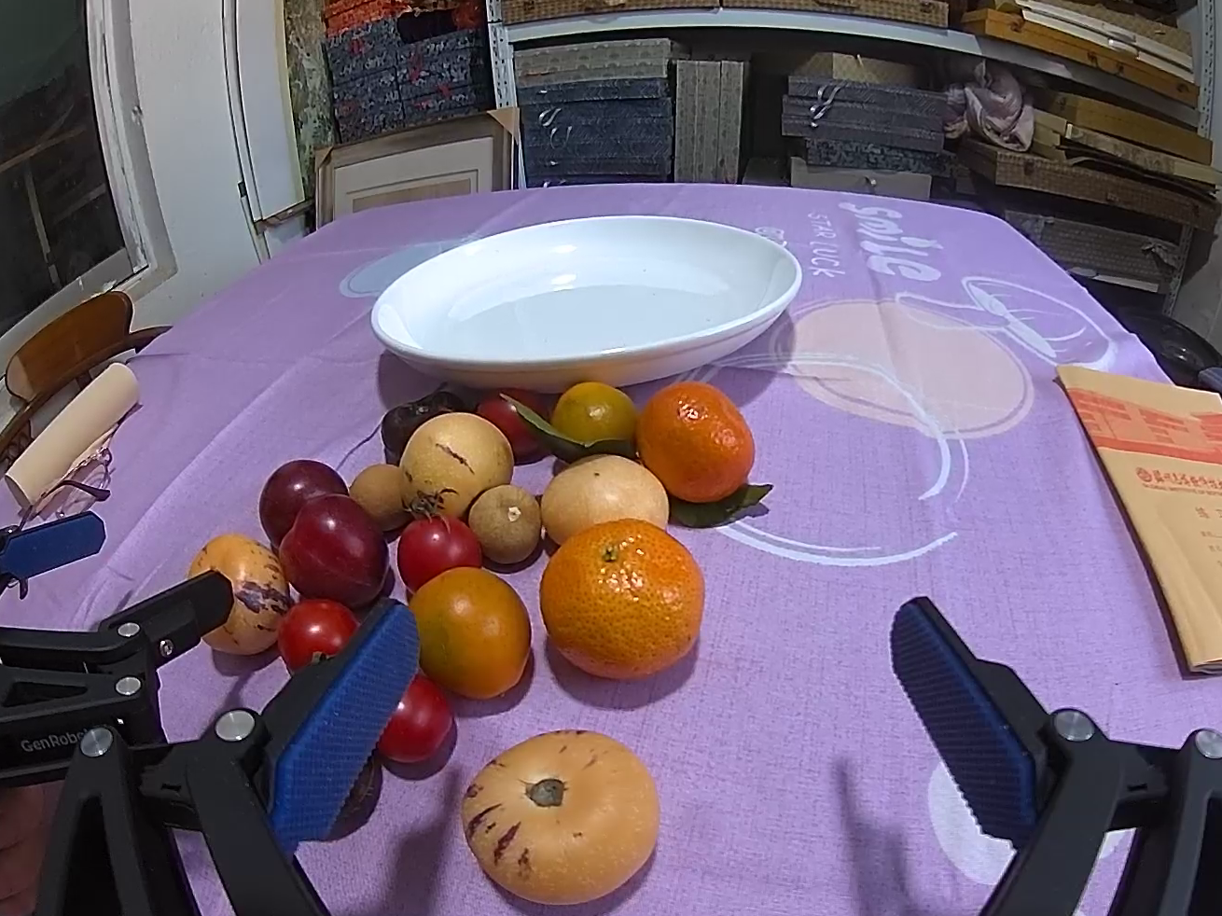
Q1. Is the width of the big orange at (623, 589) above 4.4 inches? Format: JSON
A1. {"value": false}

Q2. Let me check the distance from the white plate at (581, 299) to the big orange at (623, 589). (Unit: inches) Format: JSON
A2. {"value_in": 10.4}

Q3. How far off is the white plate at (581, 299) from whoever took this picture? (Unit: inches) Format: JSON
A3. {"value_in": 14.7}

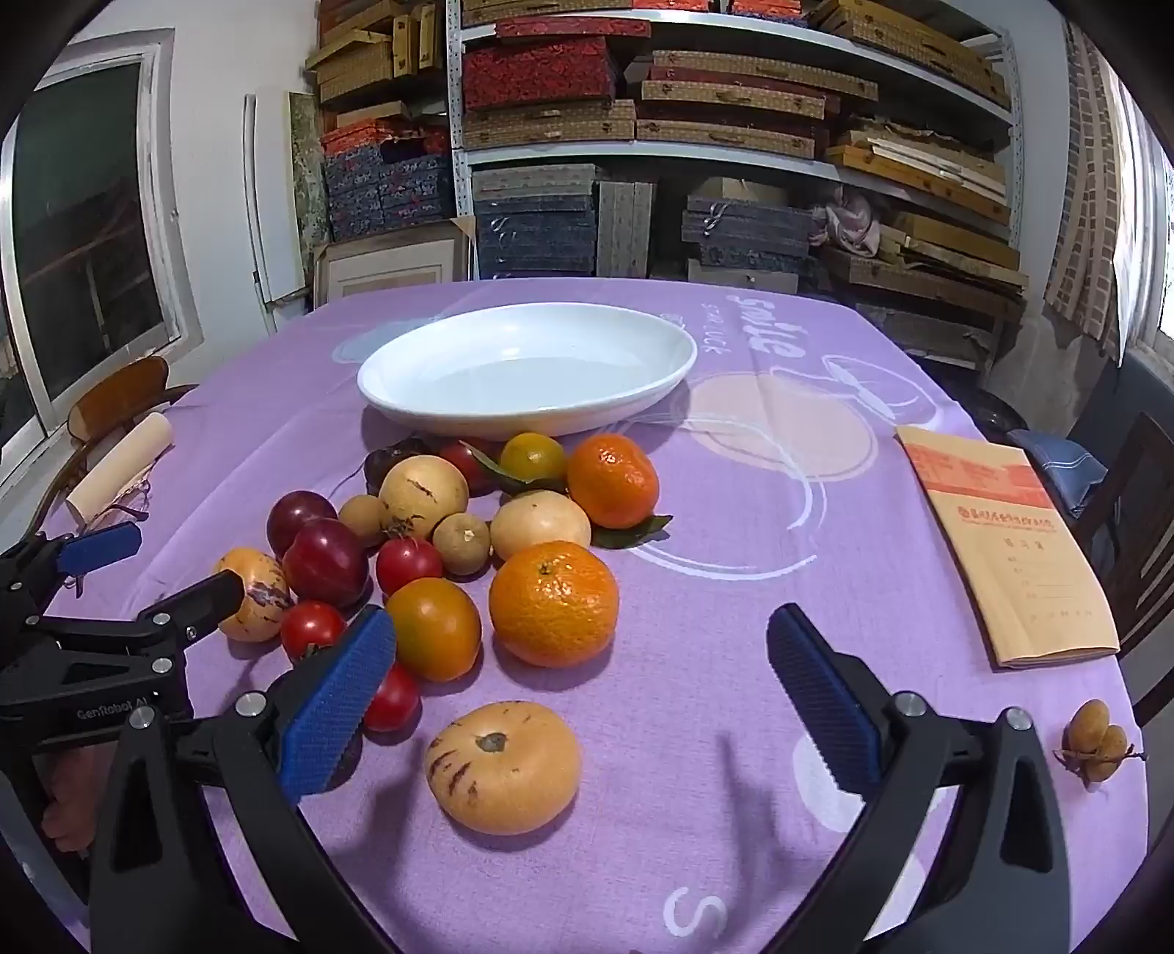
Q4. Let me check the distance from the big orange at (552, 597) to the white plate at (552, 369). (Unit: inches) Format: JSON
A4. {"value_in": 10.1}

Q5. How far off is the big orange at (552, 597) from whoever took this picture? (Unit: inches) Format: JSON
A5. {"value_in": 5.8}

